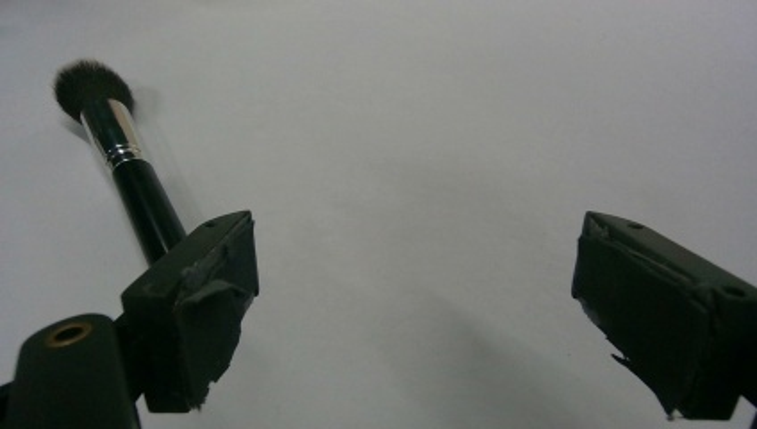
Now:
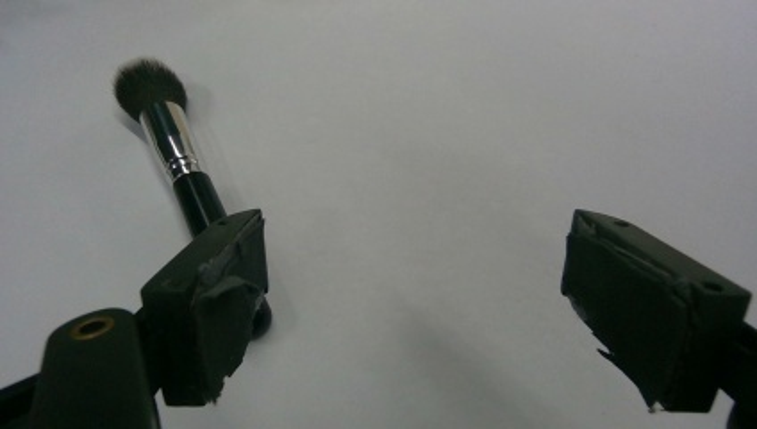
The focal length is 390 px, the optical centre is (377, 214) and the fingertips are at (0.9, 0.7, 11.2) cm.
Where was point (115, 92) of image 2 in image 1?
[54, 94]
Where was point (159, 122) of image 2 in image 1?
[100, 118]
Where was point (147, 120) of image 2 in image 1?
[87, 118]
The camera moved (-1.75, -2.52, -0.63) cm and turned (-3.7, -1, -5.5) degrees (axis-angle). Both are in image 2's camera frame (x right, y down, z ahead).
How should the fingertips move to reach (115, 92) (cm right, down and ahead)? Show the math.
In image 1: (54, 94)
Lens distortion: small
Corrected for the turn = (54, 94) rotated by (3.7, 1, 5.5) degrees = (72, 37)
Disparity in y = 37 - 92 = -55 px
Pixels from centre = 37 - 214 = -177 px
Depth = (focal length × move down - pixels from centre × move ahead) / disparity = (390 × (-2.52) - (-177) × (-0.63)) / (-55) = (-982.8 - 111.51) / (-55) = -1094.31 / (-55) = 19.9 cm
Right of the camera ≈ -13.5 cm
Down from the camera ≈ -6.3 cm
Offset = (right, down, depth) - fingertips = (-13.5, -6.3, 19.9) - (0.9, 0.7, 11.2) = (-14.4, -7.0, 8.7) cm
Between the fingers? no
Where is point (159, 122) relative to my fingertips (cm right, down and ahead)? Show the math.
In image 1: (100, 118)
Lens distortion: small
Corrected for the turn = (100, 118) rotated by (3.7, 1, 5.5) degrees = (116, 66)
Disparity in y = 66 - 122 = -56 px
Pixels from centre = 66 - 214 = -148 px
Depth = (focal length × move down - pixels from centre × move ahead) / disparity = (390 × (-2.52) - (-148) × (-0.63)) / (-56) = (-982.8 - 93.24) / (-56) = -1076.04 / (-56) = 19.2 cm
Right of the camera = (x - centre x) × depth / focal length = (159 - 377) × 19.2 / 390 = -10.7 cm
Down from the camera = (y - centre y) × depth / focal length = (122 - 214) × 19.2 / 390 = -4.5 cm
Offset = (right, down, depth) - fingertips = (-10.7, -4.5, 19.2) - (0.9, 0.7, 11.2) = (-11.6, -5.2, 8.0) cm
Between the fingers? no
